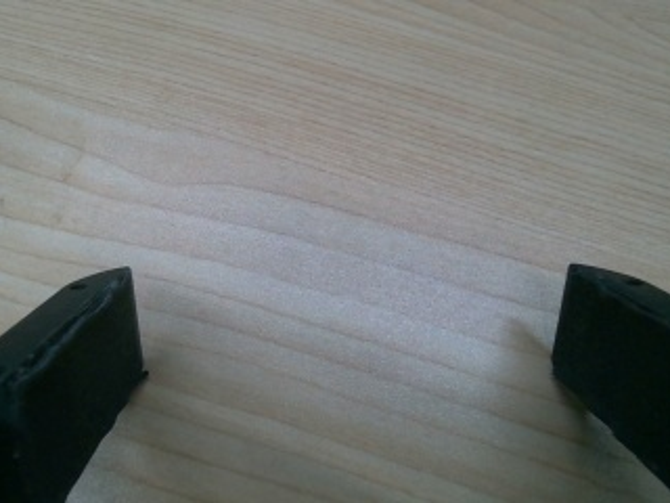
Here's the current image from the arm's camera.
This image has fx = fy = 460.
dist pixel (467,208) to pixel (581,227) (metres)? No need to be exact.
About 0.03 metres
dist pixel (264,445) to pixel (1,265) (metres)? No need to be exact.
About 0.08 metres
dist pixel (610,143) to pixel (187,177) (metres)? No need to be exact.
About 0.12 metres
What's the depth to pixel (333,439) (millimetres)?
About 91 millimetres
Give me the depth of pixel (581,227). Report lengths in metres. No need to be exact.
About 0.12 metres
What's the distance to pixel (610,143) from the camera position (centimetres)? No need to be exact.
About 13 centimetres
